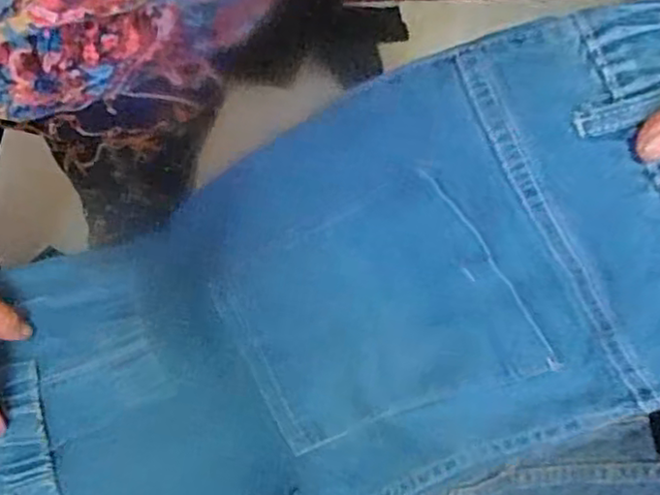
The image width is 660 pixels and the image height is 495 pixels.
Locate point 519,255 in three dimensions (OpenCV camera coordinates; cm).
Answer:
(10.0, 0.8, 40.2)

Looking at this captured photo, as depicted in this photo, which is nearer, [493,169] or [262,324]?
[493,169]

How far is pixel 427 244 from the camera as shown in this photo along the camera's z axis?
1.383 ft

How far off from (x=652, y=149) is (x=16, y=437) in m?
0.418

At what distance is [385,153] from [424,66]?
50 mm

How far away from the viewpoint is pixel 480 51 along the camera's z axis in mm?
383

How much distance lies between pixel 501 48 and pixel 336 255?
0.145 metres

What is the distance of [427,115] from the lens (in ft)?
1.273

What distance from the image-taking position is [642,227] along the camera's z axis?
0.373m

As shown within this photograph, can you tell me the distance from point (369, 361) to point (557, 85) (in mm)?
187

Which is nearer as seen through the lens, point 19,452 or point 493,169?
point 493,169

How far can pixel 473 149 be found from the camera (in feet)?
1.261

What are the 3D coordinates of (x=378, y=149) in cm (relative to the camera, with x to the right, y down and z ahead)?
(2.3, -5.4, 40.8)

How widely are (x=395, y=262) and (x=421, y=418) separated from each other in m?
0.103

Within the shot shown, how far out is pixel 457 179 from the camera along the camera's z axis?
39.6 centimetres

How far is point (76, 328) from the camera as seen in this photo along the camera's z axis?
1.518 ft

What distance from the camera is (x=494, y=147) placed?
37.8 centimetres

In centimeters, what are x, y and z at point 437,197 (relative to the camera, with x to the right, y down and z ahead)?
(5.6, -2.6, 40.6)

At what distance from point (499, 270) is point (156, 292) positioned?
0.228 metres

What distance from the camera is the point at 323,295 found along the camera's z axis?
1.461 feet
